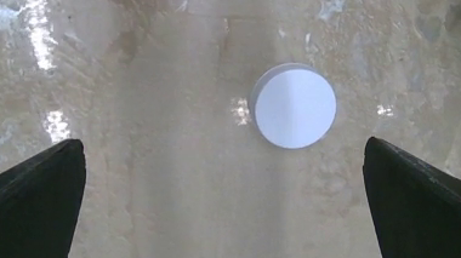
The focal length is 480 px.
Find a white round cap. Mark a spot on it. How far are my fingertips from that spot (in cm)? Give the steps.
Where the fingertips would meet: pixel (223, 149), depth ≈ 14.9 cm
White round cap: pixel (292, 99), depth ≈ 21.9 cm
Forward = object depth - fingertip depth = 21.9 - 14.9 = 7.0 cm
Right of the fingertips ≈ 3.1 cm
Down from the fingertips ≈ -1.4 cm
Distance = √(forward² + right² + down²) = √(7.0² + 3.1² + (-1.4)²) = 7.8 cm
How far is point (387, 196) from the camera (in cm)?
12.6
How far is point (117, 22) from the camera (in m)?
0.210
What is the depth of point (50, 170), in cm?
12.1
